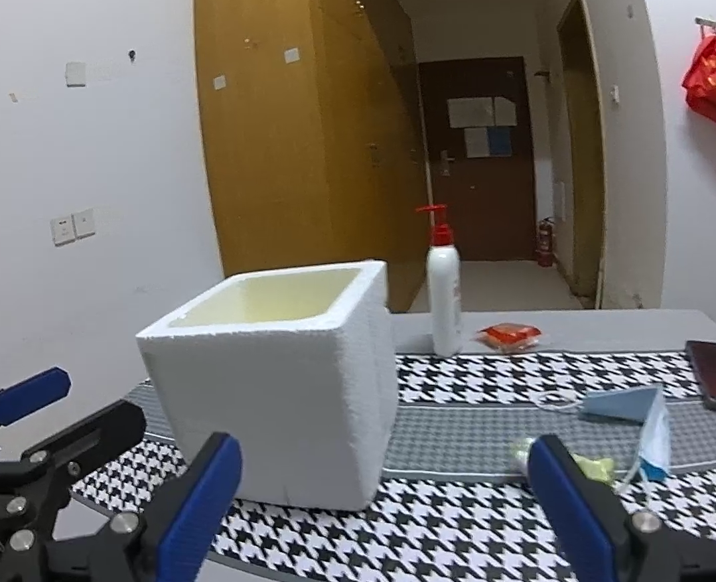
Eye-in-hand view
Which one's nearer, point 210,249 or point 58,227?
point 58,227
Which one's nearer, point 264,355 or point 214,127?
point 264,355
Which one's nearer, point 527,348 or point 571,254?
point 527,348
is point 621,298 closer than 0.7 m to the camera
no
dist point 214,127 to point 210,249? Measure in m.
~0.55 m
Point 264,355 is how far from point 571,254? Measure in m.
~3.04 m
